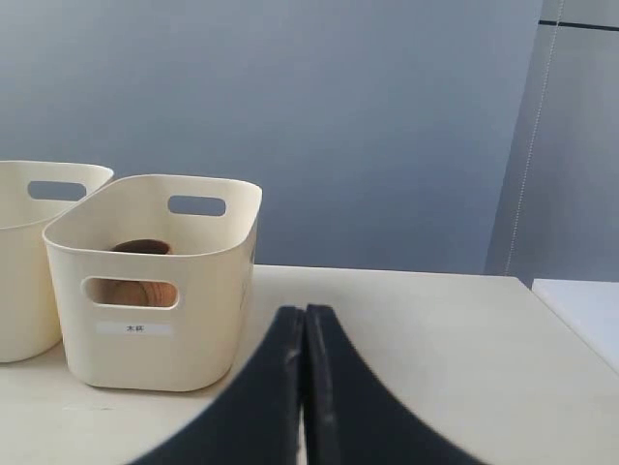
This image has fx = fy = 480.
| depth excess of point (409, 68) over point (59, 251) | 0.523 meters |
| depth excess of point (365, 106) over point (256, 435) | 0.866 meters |
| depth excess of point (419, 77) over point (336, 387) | 0.838 meters |
